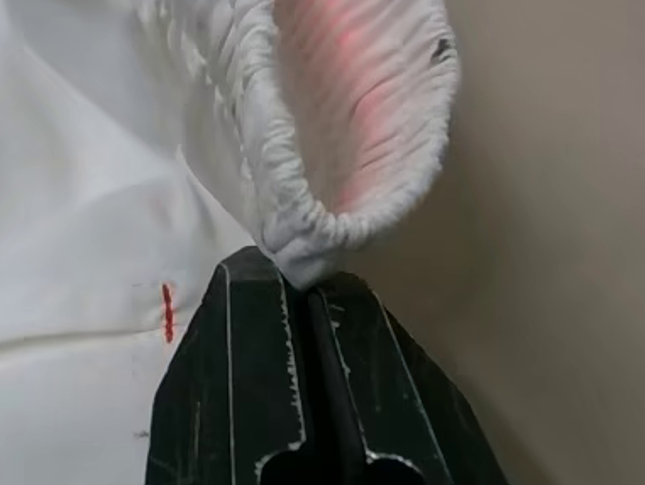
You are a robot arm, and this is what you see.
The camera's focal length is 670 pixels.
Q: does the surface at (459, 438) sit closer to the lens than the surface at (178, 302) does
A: yes
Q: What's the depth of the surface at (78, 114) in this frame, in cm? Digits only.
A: 13.3
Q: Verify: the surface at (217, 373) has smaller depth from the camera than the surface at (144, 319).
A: yes
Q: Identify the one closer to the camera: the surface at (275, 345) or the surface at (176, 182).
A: surface at (275, 345)
